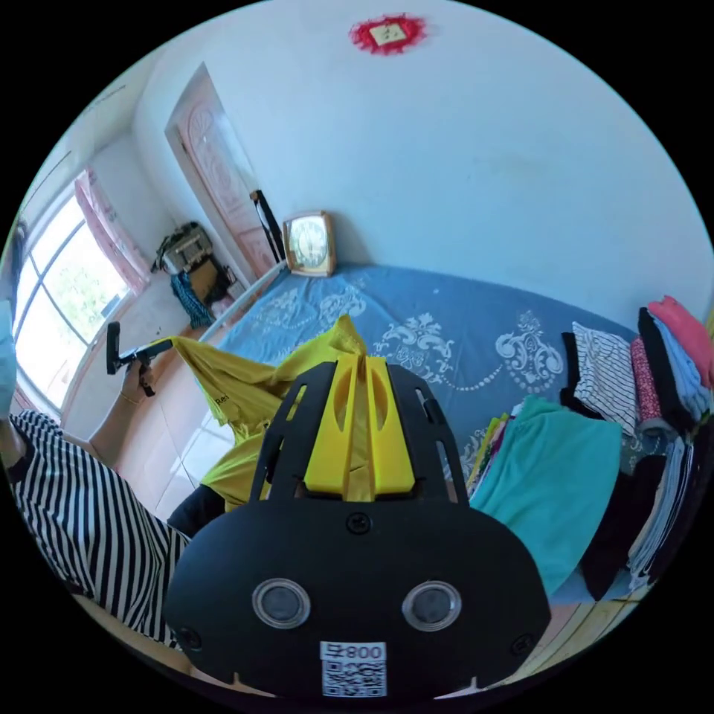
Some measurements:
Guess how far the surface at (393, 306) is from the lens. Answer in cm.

95.0 cm

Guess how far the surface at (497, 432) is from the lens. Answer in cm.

50.1 cm

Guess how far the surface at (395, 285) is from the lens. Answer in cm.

104.0 cm

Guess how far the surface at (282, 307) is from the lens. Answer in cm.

120.8 cm

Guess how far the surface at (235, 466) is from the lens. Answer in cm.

59.1 cm

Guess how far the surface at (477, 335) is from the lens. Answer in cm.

74.1 cm

